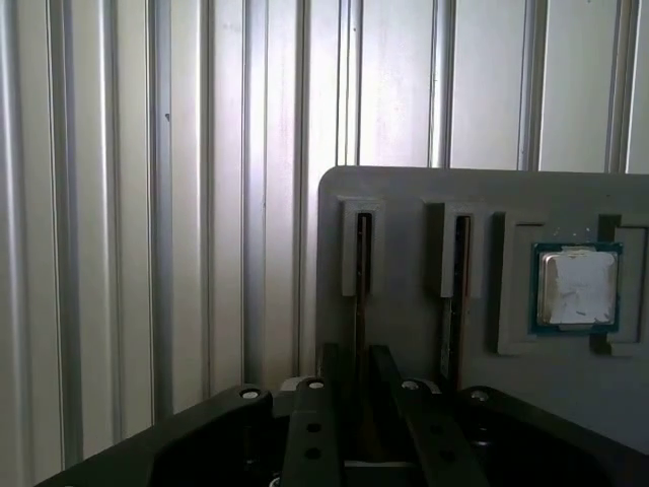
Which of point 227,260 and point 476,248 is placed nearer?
point 476,248

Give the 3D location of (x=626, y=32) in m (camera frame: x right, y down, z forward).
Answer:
(0.128, -0.091, 0.168)

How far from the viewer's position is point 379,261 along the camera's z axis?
0.474 feet

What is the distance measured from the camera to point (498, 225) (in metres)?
0.161

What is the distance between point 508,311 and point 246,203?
116 mm

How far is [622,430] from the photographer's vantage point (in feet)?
0.569

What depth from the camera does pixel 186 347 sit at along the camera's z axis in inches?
6.85

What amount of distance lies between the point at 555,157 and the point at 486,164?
0.100 ft

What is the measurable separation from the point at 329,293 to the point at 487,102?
10.5cm

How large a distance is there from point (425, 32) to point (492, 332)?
5.04 inches

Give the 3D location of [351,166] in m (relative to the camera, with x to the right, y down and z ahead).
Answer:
(0.011, -0.033, 0.163)

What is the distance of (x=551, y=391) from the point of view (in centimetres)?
17.1

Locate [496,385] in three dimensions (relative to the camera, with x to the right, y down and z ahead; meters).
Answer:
(0.073, 0.058, 0.170)

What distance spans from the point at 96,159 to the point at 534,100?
0.613 feet

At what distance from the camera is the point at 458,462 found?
7.6 centimetres

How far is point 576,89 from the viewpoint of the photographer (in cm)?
16.9

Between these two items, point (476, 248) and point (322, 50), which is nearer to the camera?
point (476, 248)

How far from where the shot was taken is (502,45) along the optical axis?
6.58 inches

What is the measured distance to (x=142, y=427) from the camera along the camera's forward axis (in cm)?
17.7

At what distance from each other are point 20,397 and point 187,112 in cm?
14.4

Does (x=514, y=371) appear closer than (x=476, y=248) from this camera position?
No
